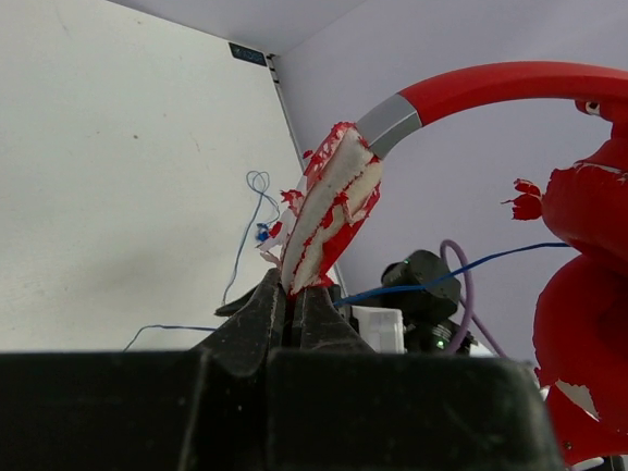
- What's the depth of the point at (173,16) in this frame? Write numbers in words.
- seventy-two centimetres
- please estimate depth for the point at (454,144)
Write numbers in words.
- eighty-two centimetres
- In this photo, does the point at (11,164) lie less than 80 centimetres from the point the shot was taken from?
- yes
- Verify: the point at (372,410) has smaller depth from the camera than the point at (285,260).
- yes
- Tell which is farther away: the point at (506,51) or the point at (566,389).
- the point at (506,51)
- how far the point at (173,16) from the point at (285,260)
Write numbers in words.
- seventy-five centimetres
